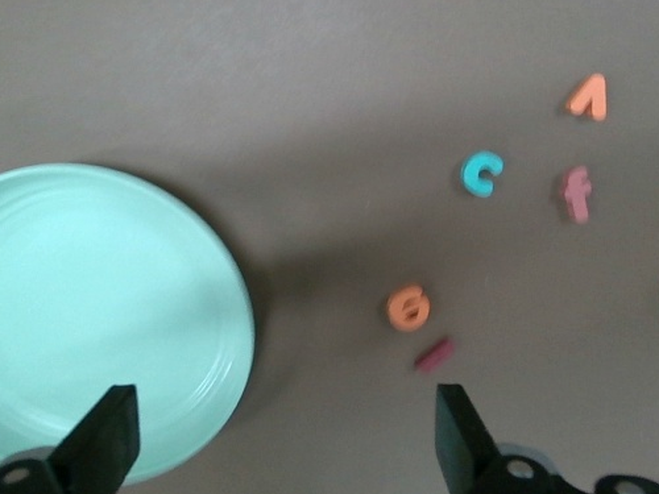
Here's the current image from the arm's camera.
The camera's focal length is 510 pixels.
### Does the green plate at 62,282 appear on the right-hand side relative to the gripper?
No.

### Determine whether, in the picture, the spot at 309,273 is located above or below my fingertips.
Above.

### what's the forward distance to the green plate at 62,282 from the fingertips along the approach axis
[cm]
13.8 cm.

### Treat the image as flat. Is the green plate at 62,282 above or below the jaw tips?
Above.

